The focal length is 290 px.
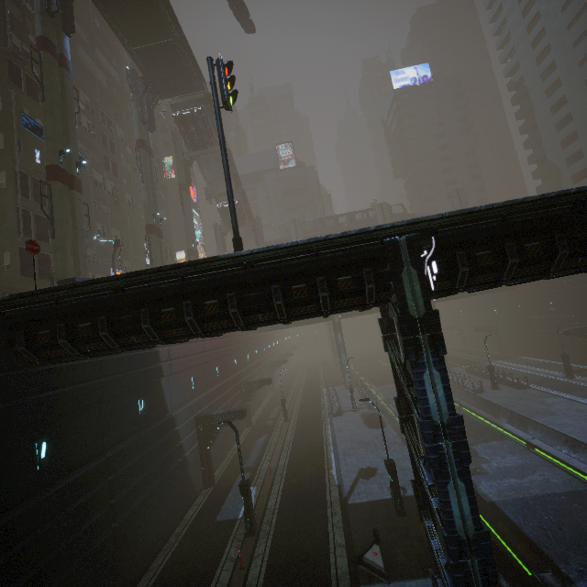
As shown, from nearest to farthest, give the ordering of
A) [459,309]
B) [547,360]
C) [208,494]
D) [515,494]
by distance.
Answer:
[515,494], [208,494], [547,360], [459,309]

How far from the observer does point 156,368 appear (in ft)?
56.5

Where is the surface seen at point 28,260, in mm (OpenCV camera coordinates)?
(-19074, -2413, 21156)

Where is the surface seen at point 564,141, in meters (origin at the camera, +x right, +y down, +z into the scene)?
(43.57, -24.40, 47.19)

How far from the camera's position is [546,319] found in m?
38.3

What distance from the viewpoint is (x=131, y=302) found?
8758mm

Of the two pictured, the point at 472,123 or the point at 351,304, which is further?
the point at 472,123

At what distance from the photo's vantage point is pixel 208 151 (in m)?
39.3

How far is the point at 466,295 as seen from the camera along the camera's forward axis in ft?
139

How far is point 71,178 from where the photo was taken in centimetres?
1920

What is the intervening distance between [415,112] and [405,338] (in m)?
82.4

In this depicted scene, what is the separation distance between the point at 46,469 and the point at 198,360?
43.6 ft

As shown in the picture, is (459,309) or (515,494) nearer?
(515,494)

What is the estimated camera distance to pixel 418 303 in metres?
8.62

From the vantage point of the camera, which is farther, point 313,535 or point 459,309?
point 459,309

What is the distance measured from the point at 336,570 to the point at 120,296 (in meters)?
13.4

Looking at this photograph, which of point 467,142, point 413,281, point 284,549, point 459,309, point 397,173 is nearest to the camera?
point 413,281

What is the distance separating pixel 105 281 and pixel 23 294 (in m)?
2.23

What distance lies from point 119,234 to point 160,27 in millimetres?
20677

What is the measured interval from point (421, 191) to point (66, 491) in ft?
253

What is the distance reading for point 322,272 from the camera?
8617 millimetres

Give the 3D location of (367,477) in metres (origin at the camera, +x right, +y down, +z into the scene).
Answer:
(4.61, 11.49, 18.34)

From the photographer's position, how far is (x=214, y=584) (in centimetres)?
1221
